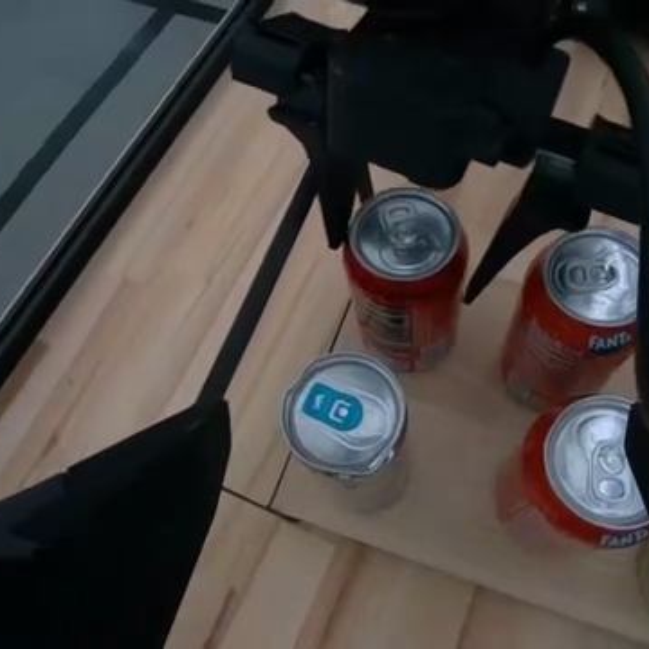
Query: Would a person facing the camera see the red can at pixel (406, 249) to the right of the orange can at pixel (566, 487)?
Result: Yes.
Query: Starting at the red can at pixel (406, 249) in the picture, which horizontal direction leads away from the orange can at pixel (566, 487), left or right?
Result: Left.
